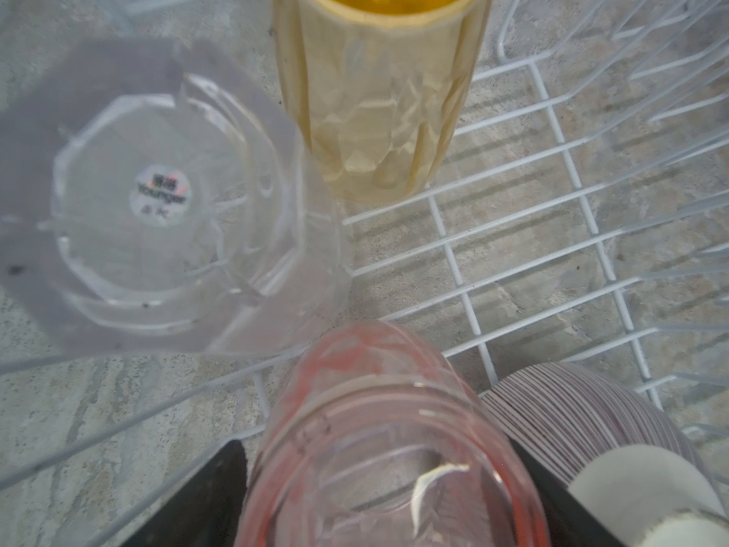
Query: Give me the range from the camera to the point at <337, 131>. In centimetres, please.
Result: The camera is 11.4 cm from the point at <337, 131>.
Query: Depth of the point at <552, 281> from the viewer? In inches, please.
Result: Its depth is about 7.3 in.
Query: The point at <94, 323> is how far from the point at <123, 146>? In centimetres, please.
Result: I get 3.6 cm.
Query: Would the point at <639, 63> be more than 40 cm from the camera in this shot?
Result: no
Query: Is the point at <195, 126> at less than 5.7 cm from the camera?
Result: no
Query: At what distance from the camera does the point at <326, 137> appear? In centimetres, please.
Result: I'd estimate 12.0 cm.
